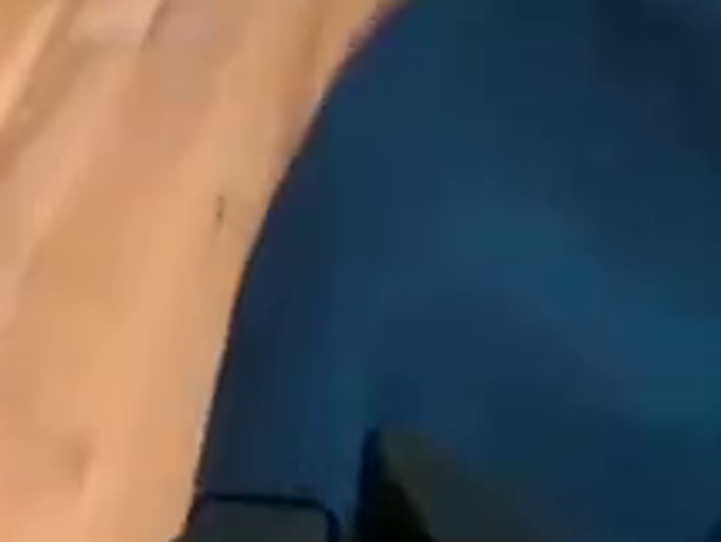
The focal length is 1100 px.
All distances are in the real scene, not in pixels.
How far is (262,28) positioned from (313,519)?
0.335m

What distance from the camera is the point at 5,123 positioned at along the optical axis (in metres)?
0.384

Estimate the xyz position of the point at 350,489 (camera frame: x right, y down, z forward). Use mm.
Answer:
(-1, 18, 88)

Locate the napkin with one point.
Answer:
(641, 279)

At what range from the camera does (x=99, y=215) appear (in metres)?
0.328

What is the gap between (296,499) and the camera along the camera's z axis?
83 millimetres

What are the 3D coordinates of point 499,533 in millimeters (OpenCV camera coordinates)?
(10, 19, 78)

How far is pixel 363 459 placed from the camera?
93 millimetres

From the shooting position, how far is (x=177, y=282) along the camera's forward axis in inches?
11.67

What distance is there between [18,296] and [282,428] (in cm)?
22.9

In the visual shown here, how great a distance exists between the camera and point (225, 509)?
0.267 feet

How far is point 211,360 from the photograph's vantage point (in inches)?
10.65

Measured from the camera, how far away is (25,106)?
390mm
